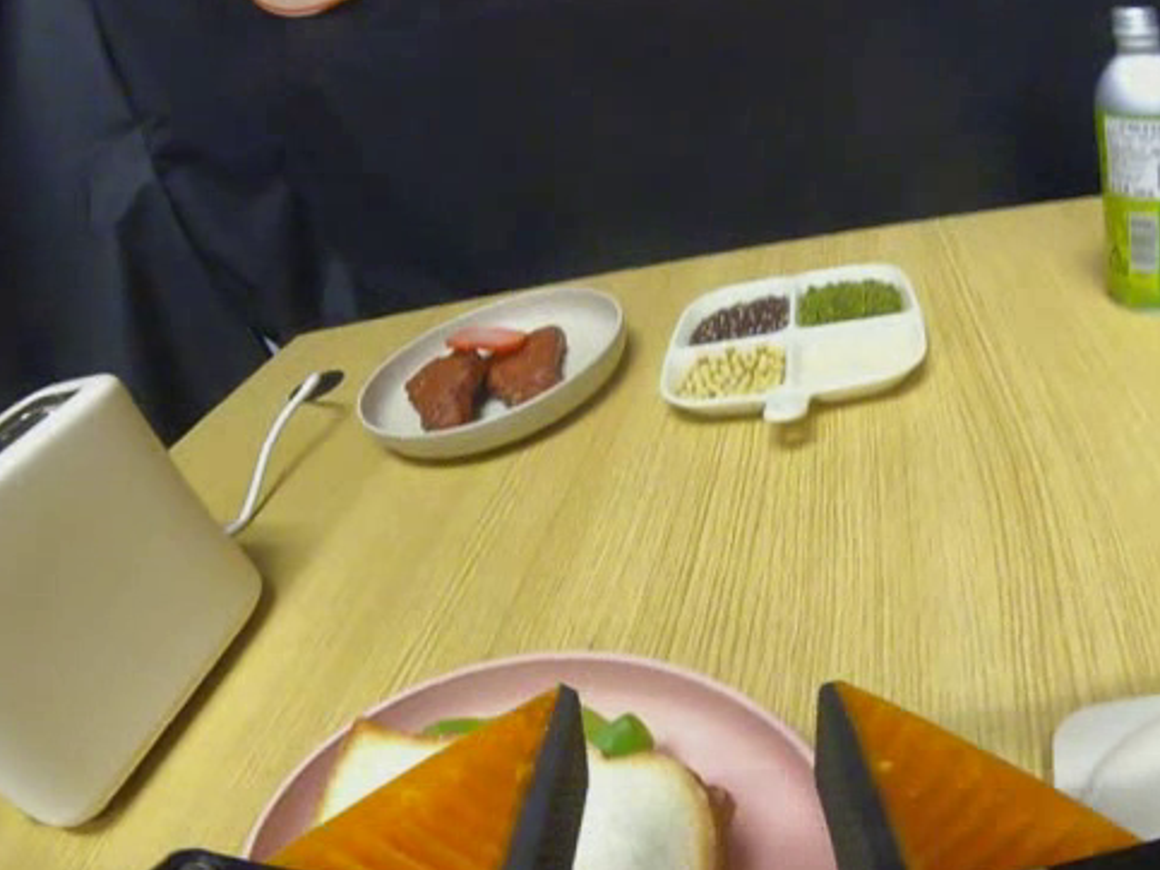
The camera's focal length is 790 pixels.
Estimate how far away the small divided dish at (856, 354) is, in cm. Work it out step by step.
Actual size ≈ 15.8 cm
Edge pixels: (662, 370), (924, 323)
Size in the image = √((924 - 662)² + (370 - 323)²) = 266 px
Depth = focal length · actual size / size in the image = 790 · 15.8 / 266 = 46.9 cm
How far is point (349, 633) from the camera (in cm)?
34.3
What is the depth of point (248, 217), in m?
0.95
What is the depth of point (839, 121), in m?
0.67
